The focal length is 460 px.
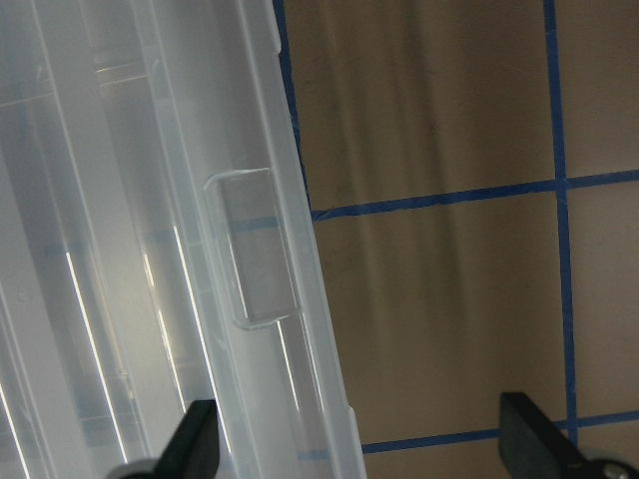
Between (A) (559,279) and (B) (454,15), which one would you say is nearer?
(B) (454,15)

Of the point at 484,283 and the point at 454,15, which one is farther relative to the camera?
the point at 484,283

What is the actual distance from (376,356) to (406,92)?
251mm

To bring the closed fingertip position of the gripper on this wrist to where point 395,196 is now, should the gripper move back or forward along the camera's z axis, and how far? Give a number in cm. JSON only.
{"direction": "forward", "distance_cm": 27.1}

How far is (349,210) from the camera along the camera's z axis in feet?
1.420

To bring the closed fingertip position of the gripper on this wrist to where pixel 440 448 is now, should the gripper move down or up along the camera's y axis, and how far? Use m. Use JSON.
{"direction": "down", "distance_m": 0.153}

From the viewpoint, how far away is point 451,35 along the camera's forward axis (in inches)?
16.18

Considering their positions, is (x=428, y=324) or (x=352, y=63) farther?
(x=428, y=324)

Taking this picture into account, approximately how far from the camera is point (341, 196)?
431 millimetres

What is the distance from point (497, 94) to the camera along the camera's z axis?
41.8 centimetres

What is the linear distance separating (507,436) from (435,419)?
1.147ft

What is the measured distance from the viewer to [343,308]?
446 mm

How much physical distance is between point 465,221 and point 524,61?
0.151m

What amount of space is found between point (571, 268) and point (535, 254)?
0.038 metres

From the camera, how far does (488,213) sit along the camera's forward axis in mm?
433

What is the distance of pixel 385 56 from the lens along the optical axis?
41.3 centimetres

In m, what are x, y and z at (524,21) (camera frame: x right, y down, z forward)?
(0.179, -0.193, 0.409)

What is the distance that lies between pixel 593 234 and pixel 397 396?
0.243 metres

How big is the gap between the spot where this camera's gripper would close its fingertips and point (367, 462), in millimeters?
356

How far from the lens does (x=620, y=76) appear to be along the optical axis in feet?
1.361

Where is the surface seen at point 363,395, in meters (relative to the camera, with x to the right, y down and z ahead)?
(0.042, 0.154, 0.459)

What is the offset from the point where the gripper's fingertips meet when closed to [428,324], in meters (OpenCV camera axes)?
(0.092, 0.025, 0.289)

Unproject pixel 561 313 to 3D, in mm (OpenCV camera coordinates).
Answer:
(231, 72, 447)

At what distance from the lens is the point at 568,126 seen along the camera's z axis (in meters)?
0.421

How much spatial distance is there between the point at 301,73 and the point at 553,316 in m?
0.331
